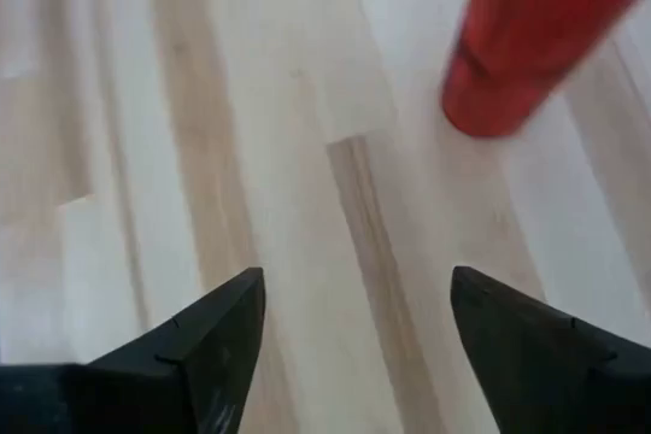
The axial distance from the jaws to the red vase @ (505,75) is 7 cm.
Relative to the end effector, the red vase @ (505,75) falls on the right.
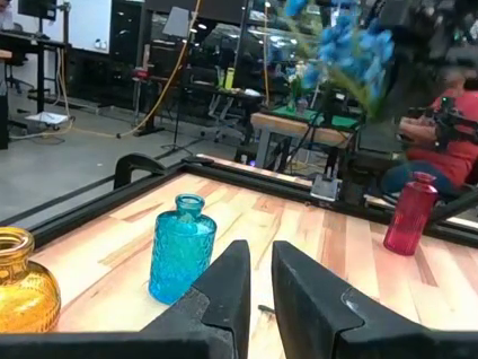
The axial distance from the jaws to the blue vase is 22 cm.
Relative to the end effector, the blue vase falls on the left.
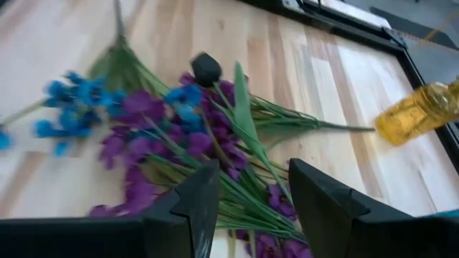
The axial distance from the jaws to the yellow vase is 24 cm.
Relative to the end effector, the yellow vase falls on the right.
